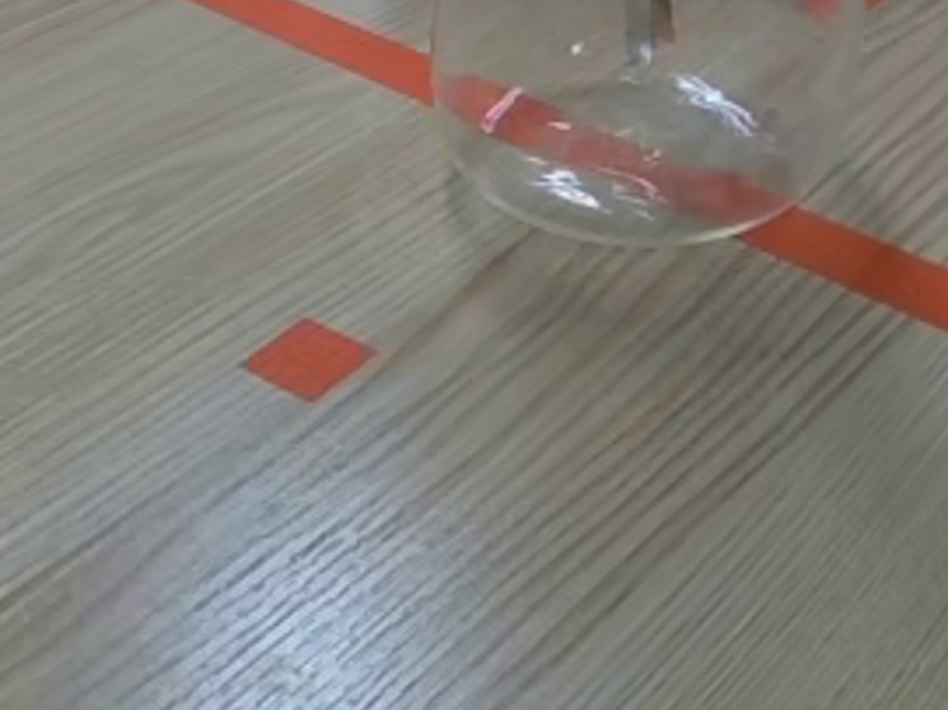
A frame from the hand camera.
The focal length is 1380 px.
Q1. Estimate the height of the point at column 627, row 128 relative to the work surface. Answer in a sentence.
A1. Its height is 1.7 inches.

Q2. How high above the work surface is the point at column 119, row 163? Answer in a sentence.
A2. It's 0.0 inches up.

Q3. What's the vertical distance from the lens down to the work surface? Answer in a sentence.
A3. The camera is at 7.4 inches.

